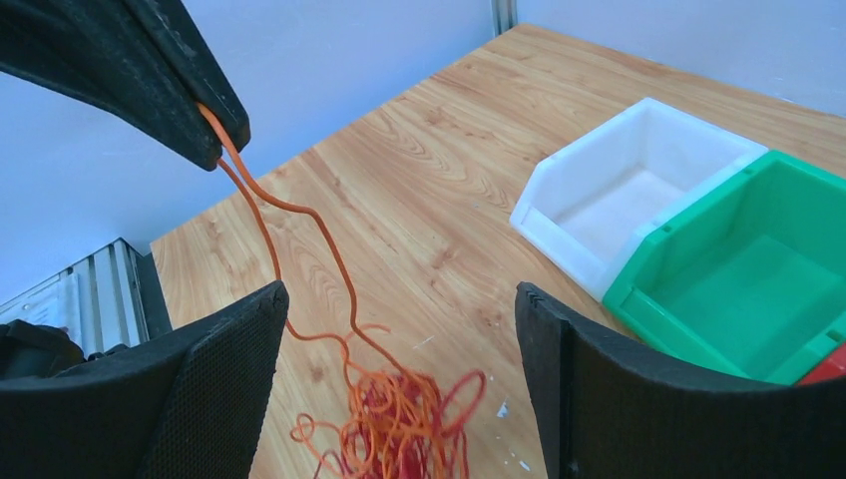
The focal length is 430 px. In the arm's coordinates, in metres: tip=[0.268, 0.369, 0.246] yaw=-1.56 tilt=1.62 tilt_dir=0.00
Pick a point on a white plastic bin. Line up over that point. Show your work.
White plastic bin: pixel (607, 190)
Spot straight below the gripper: (480, 475)
Gap right in the image ~ 0.162 m
Gap up in the image ~ 0.264 m
Image right, in the arm's axes = (cos(yaw), sin(yaw)) = (cos(-1.56), sin(-1.56)) = (0.011, -1.000)
Image up, in the arm's axes = (-sin(yaw), cos(yaw)) = (1.000, 0.011)
Move = gap right * image right + gap up * image up = 0.162 * (0.011, -1.000) + 0.264 * (1.000, 0.011) = (0.266, -0.159) m
Target = tip + move = (0.268, 0.369) + (0.266, -0.159) = (0.534, 0.210) m
Distance to move = sqrt(0.266**2 + (-0.159)**2) = 0.310 m
Lined up already (within 0.02 m)? 0.310 >= 0.02, so no
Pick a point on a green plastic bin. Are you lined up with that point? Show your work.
Green plastic bin: pixel (726, 293)
Spot straight below the gripper: (480, 475)
Gap right in the image ~ 0.219 m
Gap up in the image ~ 0.123 m
Image right, in the arm's axes = (cos(yaw), sin(yaw)) = (cos(-1.56), sin(-1.56)) = (0.011, -1.000)
Image up, in the arm's axes = (-sin(yaw), cos(yaw)) = (1.000, 0.011)
Move = gap right * image right + gap up * image up = 0.219 * (0.011, -1.000) + 0.123 * (1.000, 0.011) = (0.125, -0.218) m
Target = tip + move = (0.268, 0.369) + (0.125, -0.218) = (0.393, 0.151) m
Distance to move = sqrt(0.125**2 + (-0.218)**2) = 0.251 m
Lined up (within 0.02 m)? 0.251 >= 0.02, so no
